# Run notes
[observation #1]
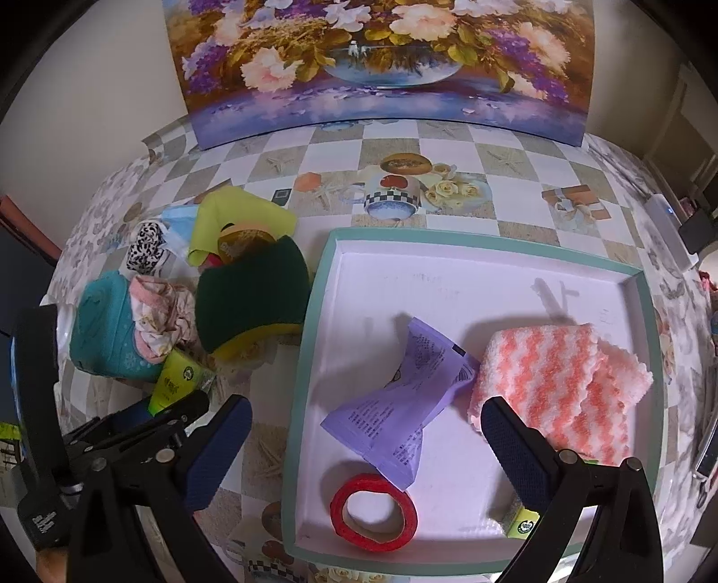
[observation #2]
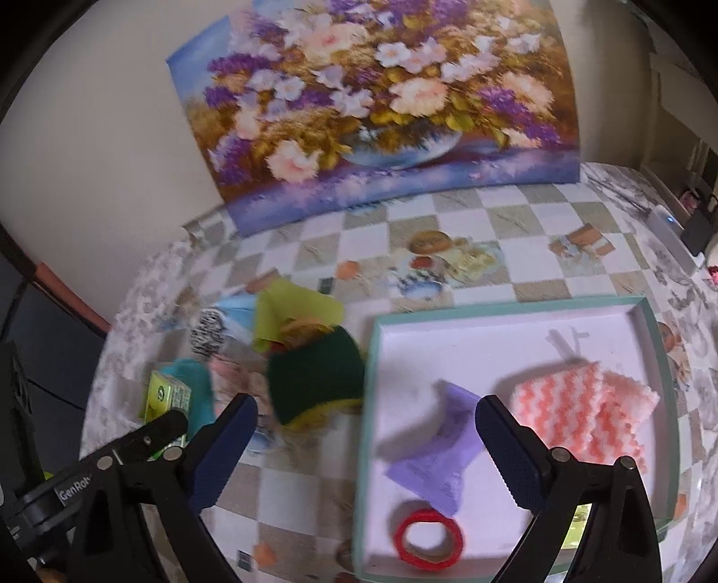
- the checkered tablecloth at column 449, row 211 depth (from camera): 340 mm
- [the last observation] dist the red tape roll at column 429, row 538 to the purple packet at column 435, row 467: 77 mm
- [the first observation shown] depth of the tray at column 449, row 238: 192 mm
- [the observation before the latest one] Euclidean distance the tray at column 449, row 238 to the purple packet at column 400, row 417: 131 mm
